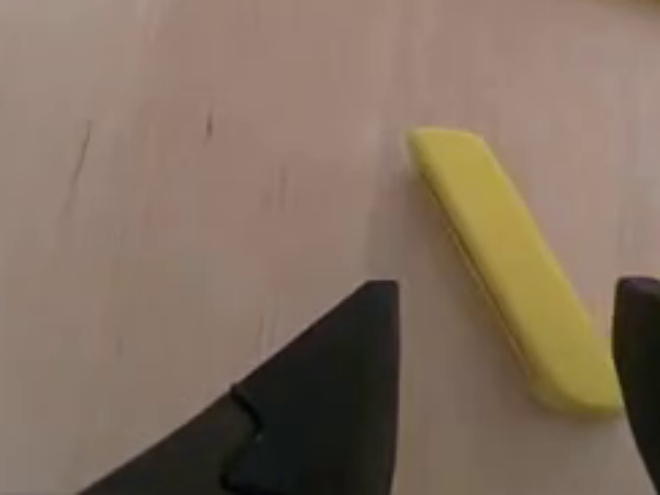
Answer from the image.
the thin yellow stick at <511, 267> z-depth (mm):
150
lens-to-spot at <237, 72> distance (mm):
175
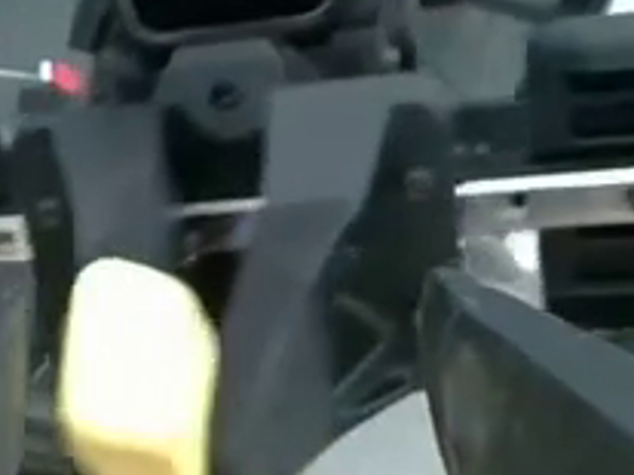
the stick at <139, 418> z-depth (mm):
117
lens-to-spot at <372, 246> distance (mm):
175
